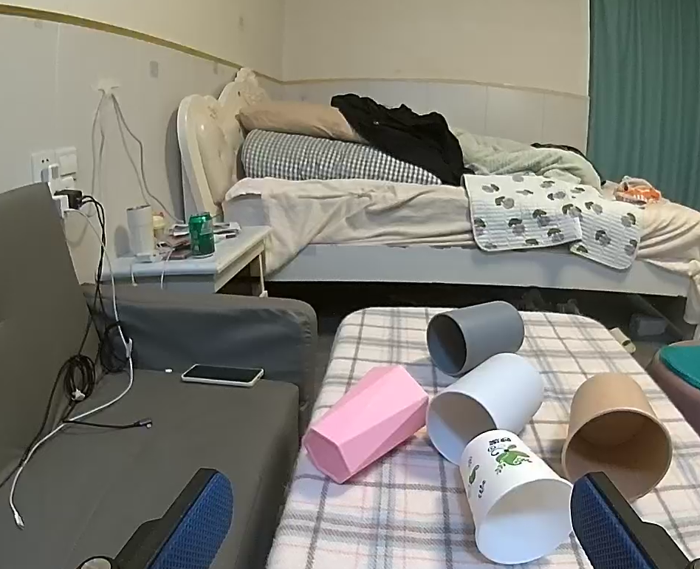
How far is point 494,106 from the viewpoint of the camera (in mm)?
2792

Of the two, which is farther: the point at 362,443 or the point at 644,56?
the point at 644,56

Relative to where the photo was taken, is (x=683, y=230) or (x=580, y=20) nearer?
(x=683, y=230)

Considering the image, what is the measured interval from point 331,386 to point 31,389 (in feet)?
2.002

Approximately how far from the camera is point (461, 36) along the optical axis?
2.678 meters

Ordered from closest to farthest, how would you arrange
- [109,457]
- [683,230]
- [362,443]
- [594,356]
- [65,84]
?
[362,443], [594,356], [109,457], [65,84], [683,230]

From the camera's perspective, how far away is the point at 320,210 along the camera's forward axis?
160.3cm

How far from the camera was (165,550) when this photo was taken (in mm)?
72

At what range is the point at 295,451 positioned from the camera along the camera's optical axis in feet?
2.581

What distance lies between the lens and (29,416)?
653 millimetres

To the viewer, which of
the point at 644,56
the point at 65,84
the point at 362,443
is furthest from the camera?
the point at 644,56

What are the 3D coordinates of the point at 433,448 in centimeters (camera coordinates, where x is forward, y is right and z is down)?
(37.0, 7.1, 14.1)

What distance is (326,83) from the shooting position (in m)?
2.867

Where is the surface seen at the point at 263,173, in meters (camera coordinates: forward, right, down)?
(1.765, -0.346, -0.447)

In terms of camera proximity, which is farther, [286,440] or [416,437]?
[286,440]

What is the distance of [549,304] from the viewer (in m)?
1.726

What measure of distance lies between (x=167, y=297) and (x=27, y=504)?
1.758ft

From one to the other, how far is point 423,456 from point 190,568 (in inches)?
12.26

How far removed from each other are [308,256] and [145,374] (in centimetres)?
82.8

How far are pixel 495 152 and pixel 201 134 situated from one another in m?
1.355

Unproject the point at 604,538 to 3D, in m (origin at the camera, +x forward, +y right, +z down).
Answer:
(0.075, 0.054, 0.053)

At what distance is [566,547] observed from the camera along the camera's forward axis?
0.819ft

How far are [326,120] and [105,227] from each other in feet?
3.415
